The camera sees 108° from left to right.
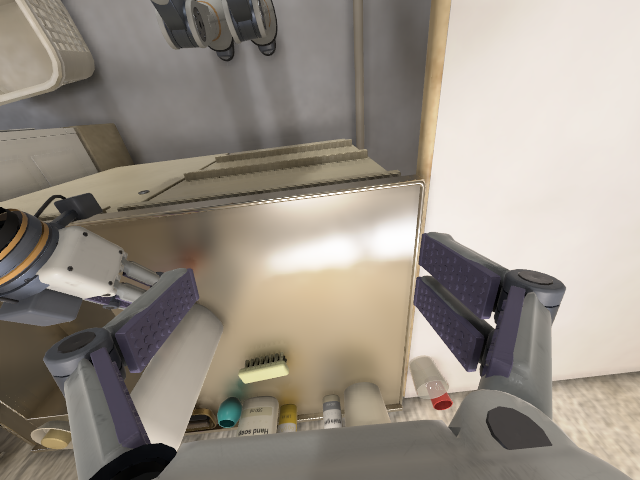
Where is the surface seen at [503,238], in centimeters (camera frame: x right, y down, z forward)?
(31.5, -0.3, 40.2)

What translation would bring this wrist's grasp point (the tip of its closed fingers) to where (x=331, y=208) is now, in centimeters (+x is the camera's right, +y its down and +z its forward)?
(2.3, -6.6, 21.5)

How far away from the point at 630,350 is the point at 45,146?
177.5 centimetres

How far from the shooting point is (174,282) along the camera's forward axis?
10.9cm

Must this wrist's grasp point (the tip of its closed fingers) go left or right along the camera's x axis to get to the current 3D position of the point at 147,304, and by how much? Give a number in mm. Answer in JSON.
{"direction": "left", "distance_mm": 62}

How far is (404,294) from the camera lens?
43.3 centimetres

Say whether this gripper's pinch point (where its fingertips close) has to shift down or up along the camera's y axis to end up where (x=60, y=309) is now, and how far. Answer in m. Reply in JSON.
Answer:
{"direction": "down", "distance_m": 0.040}

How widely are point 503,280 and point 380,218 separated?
0.277m

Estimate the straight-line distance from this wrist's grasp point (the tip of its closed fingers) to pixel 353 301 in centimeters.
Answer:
32.8

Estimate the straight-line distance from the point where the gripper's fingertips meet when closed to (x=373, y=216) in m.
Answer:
0.247

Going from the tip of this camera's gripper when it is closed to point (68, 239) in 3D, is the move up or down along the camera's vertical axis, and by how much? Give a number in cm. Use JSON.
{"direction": "up", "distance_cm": 2.0}

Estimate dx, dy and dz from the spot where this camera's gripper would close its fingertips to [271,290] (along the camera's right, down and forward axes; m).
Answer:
(-0.080, 0.069, 0.284)

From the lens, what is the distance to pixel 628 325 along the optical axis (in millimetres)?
534

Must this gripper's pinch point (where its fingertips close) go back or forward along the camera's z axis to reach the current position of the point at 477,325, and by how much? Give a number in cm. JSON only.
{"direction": "back", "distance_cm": 3.4}

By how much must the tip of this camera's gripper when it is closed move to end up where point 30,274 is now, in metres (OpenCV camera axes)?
(-0.220, 0.007, 0.054)

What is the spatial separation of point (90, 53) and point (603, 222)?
5.351 feet

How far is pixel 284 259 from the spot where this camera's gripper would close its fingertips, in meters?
0.260

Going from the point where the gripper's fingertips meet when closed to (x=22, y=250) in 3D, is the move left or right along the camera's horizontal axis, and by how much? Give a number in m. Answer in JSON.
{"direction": "left", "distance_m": 0.217}

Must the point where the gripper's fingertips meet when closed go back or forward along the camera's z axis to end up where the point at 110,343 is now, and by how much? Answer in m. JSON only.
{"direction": "back", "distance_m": 0.052}

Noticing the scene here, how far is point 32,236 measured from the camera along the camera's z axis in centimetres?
18.1
